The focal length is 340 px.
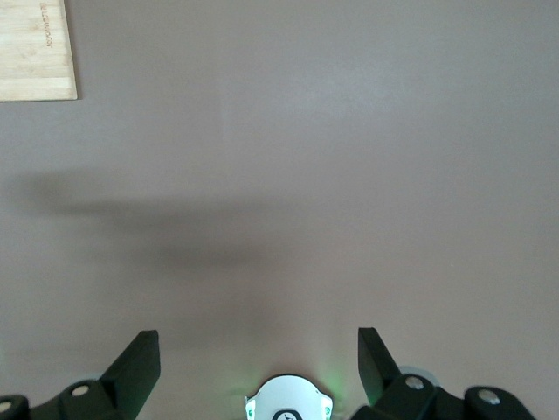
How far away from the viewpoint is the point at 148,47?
1.944 ft

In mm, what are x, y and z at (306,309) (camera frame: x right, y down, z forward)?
(49, 198, 684)

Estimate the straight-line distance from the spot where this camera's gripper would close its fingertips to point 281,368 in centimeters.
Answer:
61.4

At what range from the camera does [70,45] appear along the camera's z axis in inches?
23.27

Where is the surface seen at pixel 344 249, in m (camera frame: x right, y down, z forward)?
(0.122, 0.074, 0.657)

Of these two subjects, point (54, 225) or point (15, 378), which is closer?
point (54, 225)

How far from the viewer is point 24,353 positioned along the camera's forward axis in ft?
2.372

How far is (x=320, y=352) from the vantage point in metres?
0.703

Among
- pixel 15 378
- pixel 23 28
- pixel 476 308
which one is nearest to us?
pixel 23 28

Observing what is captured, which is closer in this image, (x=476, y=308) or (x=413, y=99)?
(x=413, y=99)

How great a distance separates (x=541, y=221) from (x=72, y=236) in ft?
2.987

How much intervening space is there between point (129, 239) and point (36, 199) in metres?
0.196

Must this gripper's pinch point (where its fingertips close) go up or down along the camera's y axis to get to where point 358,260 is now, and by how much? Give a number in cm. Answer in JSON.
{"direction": "down", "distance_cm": 3.6}

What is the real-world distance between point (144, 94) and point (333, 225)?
42.3 centimetres

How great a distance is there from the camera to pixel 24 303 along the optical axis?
0.699 m

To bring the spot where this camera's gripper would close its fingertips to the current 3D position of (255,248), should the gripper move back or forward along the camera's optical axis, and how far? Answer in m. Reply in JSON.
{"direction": "forward", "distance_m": 0.498}

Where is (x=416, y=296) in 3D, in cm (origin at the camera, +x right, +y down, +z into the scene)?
(26.9, 16.9, 67.2)

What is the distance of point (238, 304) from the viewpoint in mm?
686

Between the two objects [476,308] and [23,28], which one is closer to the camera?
[23,28]

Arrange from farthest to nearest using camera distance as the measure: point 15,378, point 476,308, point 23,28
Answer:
point 15,378 → point 476,308 → point 23,28

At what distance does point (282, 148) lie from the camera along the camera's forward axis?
24.48 inches

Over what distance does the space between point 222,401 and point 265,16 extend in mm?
773

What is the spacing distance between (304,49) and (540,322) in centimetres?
70.5

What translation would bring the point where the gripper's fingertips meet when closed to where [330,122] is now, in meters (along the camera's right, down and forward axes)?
(0.099, -0.219, 0.446)

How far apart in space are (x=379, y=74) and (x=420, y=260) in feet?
1.166

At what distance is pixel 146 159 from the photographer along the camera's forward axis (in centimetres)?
63.2

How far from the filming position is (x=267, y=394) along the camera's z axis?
0.703m
